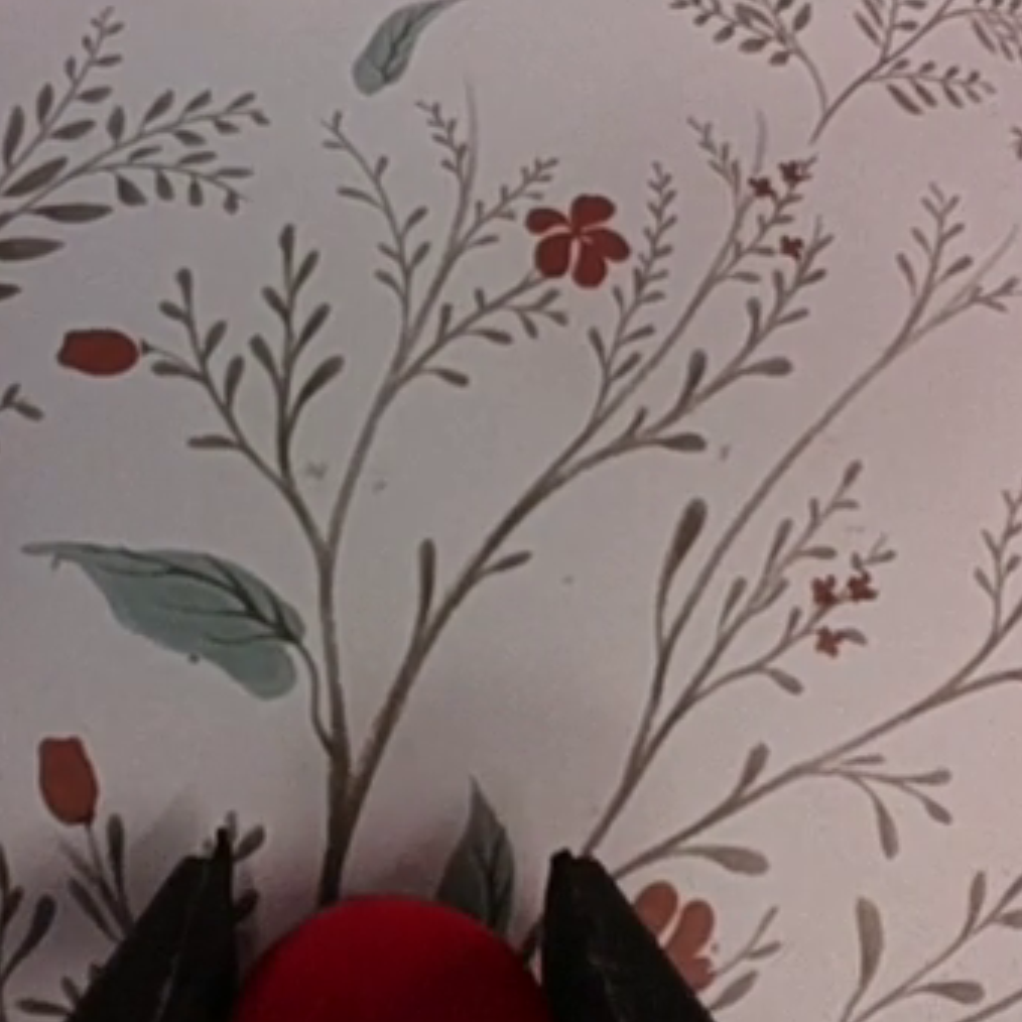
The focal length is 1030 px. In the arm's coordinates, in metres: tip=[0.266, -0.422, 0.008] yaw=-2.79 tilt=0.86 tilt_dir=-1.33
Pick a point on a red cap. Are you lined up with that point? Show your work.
Red cap: pixel (391, 1020)
Going straight down, the gripper lands at: (389, 901)
Gap right in the image ≈ -0.001 m
Gap up in the image ≈ -0.010 m
Image right, in the arm's axes = (cos(yaw), sin(yaw)) = (cos(-2.79), sin(-2.79)) = (-0.939, -0.344)
Image up, in the arm's axes = (-sin(yaw), cos(yaw)) = (0.344, -0.939)
Move = gap right × image right + gap up × image up = -0.001 × (-0.939, -0.344) + (-0.010) × (0.344, -0.939) = (-0.003, 0.010) m
Target = tip + move = (0.266, -0.422) + (-0.003, 0.010) = (0.263, -0.412) m
Distance to move = √((-0.003)² + 0.010²) = 0.010 m
Lined up (within 0.02 m)? 0.010 < 0.02, so yes
